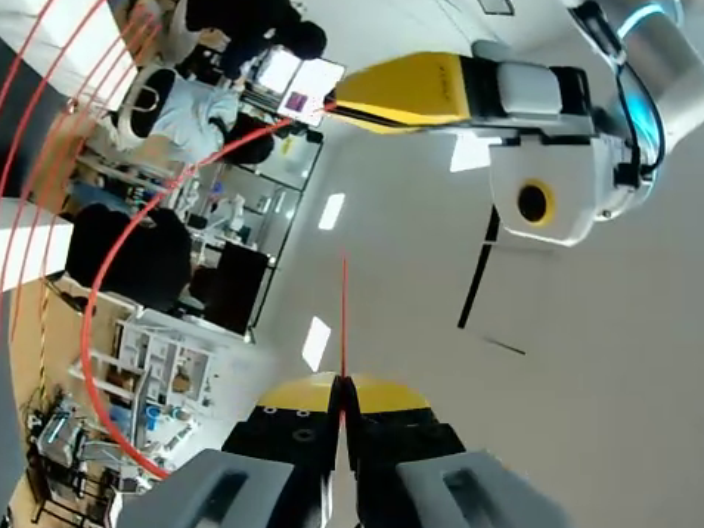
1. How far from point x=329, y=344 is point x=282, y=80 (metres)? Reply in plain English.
That's roughly 2.80 m.
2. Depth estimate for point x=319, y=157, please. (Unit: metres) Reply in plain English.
It's 6.06 m away.
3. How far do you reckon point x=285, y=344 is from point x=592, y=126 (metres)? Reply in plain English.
My estimate is 4.96 m.
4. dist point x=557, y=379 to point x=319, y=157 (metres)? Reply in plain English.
They're about 5.82 m apart.
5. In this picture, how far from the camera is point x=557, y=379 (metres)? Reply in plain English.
About 1.23 m from the camera.
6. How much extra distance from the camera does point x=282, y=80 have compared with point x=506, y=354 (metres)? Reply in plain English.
About 0.56 m further away.
